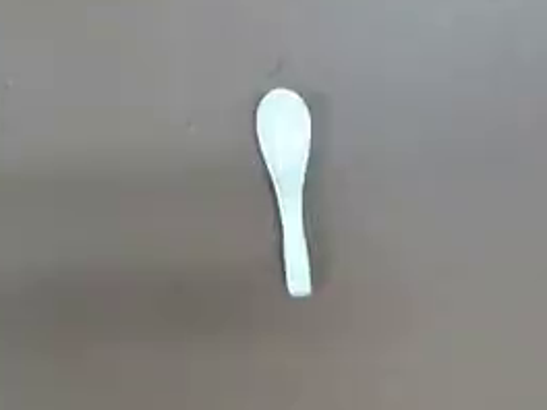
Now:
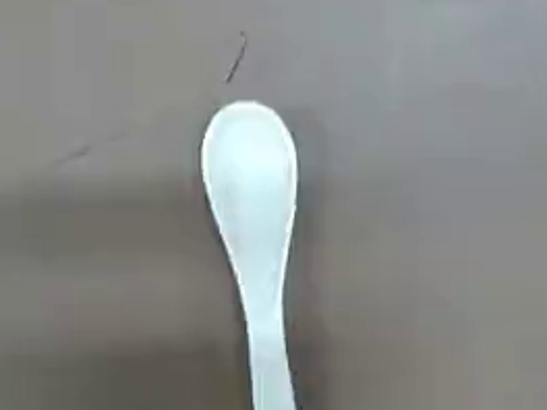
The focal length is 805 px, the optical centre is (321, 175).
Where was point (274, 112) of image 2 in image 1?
[299, 96]
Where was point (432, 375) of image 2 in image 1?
[387, 249]
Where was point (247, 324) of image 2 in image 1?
[282, 217]
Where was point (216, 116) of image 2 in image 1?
[264, 98]
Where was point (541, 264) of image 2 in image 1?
[450, 185]
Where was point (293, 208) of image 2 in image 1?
[309, 152]
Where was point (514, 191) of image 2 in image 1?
[435, 143]
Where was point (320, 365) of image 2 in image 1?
[323, 242]
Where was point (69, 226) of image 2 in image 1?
[180, 162]
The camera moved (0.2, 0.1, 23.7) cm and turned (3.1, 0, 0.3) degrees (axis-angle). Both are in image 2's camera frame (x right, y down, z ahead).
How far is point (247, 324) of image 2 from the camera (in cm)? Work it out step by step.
Match in image 1: (282, 217)
Lens distortion: small
With the camera's turn undone = (282, 217) rotated by (-3.1, 0, -0.3) degrees = (282, 261)
Parallax in y = 261 - 324 = -63 px
Pixels from centre = 261 - 175 = 86 px
Depth = (focal length · move down - pixels from centre · move ahead) / parallax = (805 · 0.1 - 86 · 23.7) / (-63) = (80.5 - 2038.2) / (-63) = -1957.7 / (-63) = 31.1 cm
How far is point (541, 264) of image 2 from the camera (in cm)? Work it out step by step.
Match in image 1: (450, 185)
Lens distortion: small
With the camera's turn undone = (450, 185) rotated by (-3.1, 0, -0.3) degrees = (450, 228)
Parallax in x = 450 - 541 = -91 px
Pixels from centre = 450 - 321 = 129 px
Depth = (focal length · move right - pixels from centre · move ahead) / parallax = (805 · 0.2 - 129 · 23.7) / (-91) = (161 - 3057.3) / (-91) = -2896.3 / (-91) = 31.8 cm
